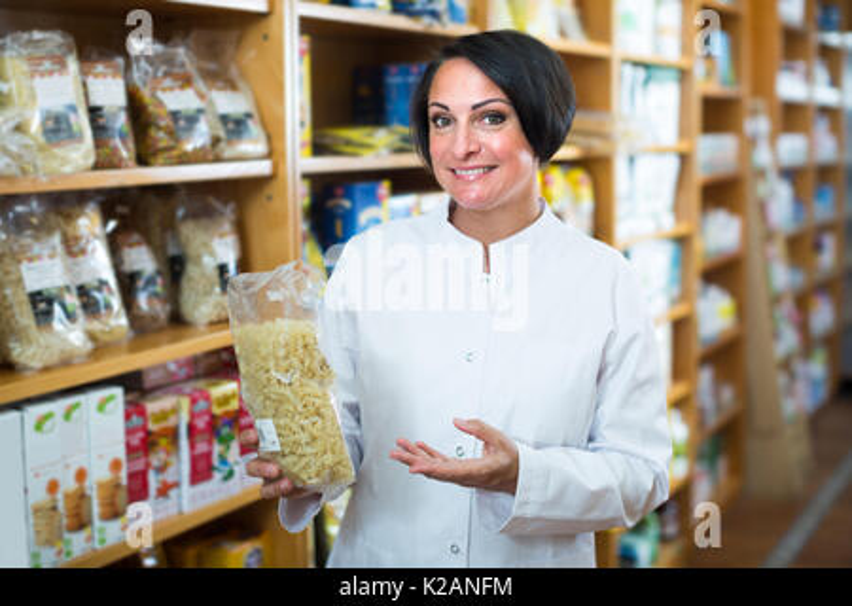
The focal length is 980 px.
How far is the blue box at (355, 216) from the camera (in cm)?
217.6
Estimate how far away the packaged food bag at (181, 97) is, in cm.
179.2
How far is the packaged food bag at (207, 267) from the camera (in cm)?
189.8
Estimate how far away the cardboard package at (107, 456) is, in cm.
166.5
